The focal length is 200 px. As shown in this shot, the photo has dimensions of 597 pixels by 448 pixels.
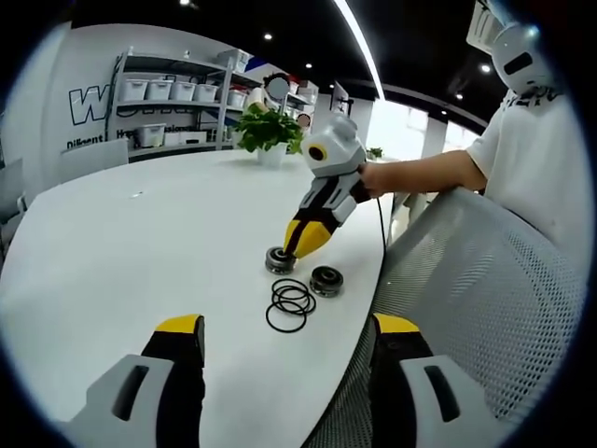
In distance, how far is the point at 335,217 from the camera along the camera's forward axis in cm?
23.6

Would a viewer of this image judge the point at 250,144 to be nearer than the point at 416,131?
Yes

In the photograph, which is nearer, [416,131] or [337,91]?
[337,91]

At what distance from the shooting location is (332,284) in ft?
0.761

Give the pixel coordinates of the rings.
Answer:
(291,302)

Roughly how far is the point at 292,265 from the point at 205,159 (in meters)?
0.945

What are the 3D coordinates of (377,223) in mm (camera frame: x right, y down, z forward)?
(217, -8, 485)

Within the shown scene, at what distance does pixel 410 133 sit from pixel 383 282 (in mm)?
5608

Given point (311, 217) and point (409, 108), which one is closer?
point (311, 217)

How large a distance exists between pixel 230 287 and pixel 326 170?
0.660ft

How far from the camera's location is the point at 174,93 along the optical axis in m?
1.517

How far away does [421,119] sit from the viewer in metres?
3.946

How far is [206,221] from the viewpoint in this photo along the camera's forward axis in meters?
0.356

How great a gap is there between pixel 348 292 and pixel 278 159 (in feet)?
2.677

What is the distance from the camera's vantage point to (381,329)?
0.085 m

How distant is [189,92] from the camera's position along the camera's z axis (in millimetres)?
1650

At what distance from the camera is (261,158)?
0.926 m

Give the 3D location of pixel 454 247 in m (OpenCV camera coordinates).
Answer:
(0.197, 0.026, 0.183)
